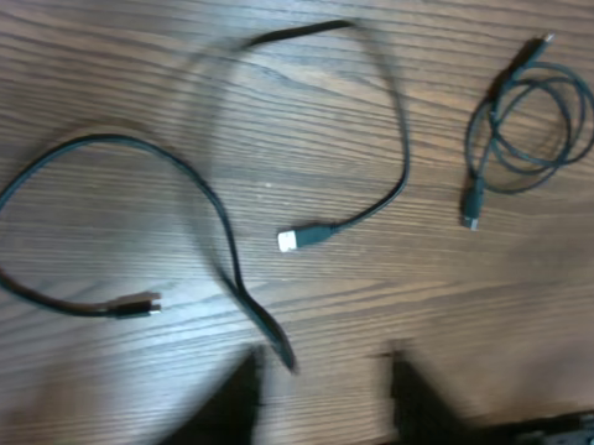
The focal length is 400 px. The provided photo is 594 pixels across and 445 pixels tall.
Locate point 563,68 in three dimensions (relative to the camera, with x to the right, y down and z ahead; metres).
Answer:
(0.218, -0.126, 0.309)

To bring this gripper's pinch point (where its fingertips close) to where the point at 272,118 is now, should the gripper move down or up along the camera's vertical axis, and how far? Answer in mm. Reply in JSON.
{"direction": "up", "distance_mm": 104}

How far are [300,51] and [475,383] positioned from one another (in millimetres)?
395

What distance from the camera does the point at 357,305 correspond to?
13.88 inches

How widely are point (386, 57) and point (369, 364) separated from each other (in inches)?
10.80

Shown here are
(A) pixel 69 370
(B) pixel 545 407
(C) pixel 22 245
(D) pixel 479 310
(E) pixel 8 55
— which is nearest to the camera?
(E) pixel 8 55

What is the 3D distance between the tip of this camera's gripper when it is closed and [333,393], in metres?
0.322

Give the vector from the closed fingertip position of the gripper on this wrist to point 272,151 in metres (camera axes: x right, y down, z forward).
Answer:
(-0.024, -0.083, 0.188)

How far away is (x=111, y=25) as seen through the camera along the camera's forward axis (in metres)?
0.235

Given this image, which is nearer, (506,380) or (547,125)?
(547,125)

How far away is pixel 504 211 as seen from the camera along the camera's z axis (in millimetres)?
353

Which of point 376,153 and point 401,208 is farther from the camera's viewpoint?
point 401,208

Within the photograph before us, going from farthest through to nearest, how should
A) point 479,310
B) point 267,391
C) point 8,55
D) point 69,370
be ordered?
point 479,310 > point 267,391 > point 69,370 > point 8,55

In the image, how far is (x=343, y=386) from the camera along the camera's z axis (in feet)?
1.268

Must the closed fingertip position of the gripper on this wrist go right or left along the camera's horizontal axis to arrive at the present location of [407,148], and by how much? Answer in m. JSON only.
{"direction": "right", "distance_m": 0.077}

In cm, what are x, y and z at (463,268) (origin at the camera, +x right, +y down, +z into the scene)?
(15.7, 4.4, 36.6)

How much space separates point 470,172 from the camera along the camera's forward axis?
1.072 feet

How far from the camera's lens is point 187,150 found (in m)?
0.270

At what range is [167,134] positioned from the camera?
26.4 centimetres

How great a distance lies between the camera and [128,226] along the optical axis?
0.920ft

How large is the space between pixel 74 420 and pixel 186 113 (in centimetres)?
25.7

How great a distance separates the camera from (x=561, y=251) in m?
0.390

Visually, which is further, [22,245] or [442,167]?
[442,167]

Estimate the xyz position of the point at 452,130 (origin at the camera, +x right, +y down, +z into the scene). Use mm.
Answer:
(123, -73, 309)

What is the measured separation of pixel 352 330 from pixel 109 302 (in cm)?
19.9

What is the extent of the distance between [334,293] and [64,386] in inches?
8.55

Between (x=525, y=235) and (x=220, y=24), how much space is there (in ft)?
1.054
